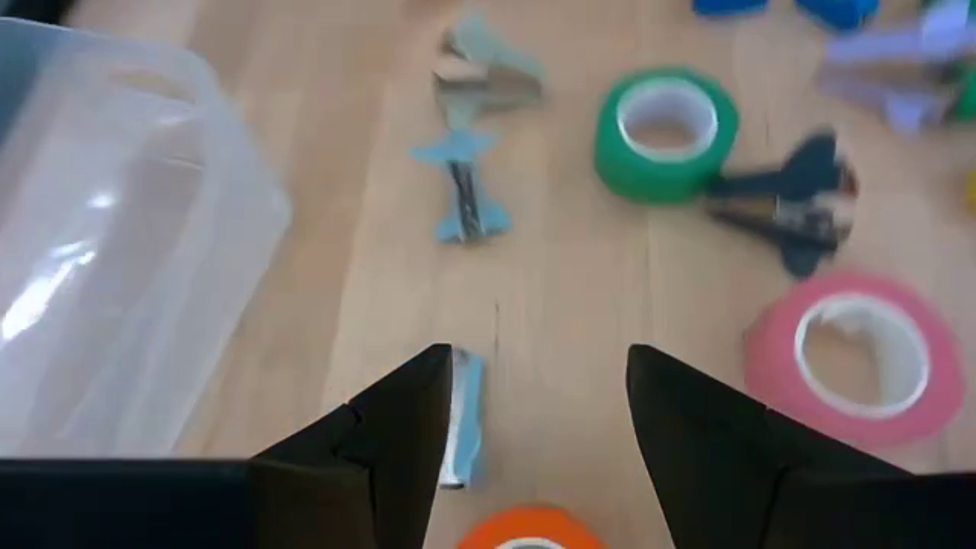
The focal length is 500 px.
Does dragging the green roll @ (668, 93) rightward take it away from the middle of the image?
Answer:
yes
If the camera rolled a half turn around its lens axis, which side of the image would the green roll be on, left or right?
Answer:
left
